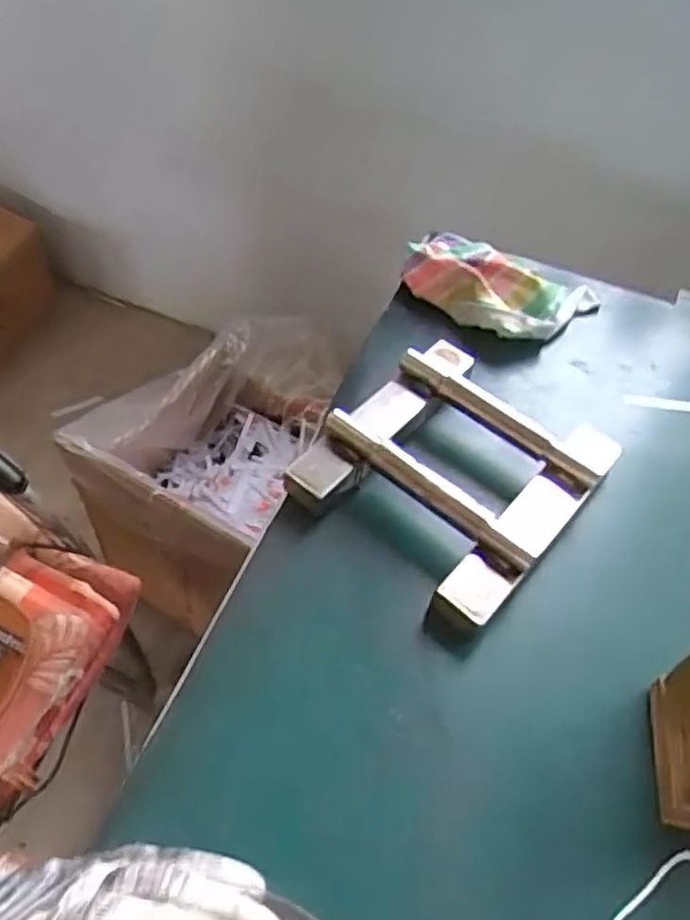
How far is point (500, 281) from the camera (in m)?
0.65
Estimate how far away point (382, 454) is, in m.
0.52
